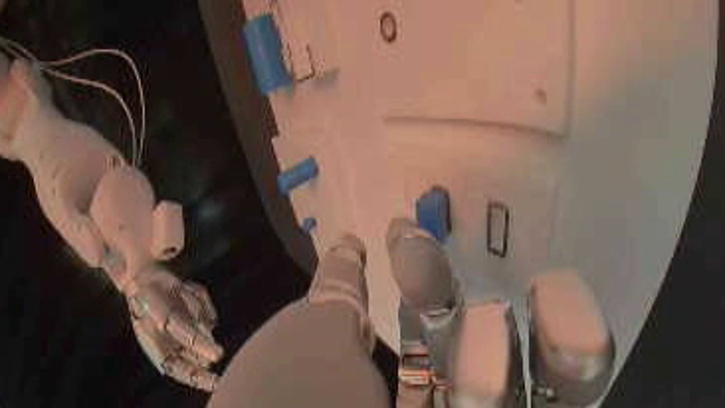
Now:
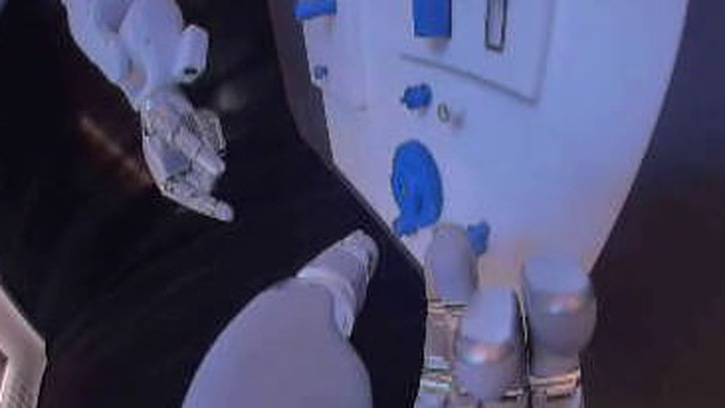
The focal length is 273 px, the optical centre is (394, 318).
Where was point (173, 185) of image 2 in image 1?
[170, 364]
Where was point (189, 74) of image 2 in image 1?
[168, 252]
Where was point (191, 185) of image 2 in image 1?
[188, 362]
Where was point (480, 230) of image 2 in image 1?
hidden
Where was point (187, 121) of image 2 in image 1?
[175, 301]
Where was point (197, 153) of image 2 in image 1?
[192, 342]
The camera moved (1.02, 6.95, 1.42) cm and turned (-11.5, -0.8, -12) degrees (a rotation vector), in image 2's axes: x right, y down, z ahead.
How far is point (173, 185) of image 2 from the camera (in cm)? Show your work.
Same point in image 1: (170, 364)
Lens distortion: too large to triangulate
Depth by eye ~ 27.1 cm
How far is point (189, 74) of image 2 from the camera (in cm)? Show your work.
Same point in image 1: (168, 252)
Lens distortion: too large to triangulate
Depth by eye ~ 22.4 cm
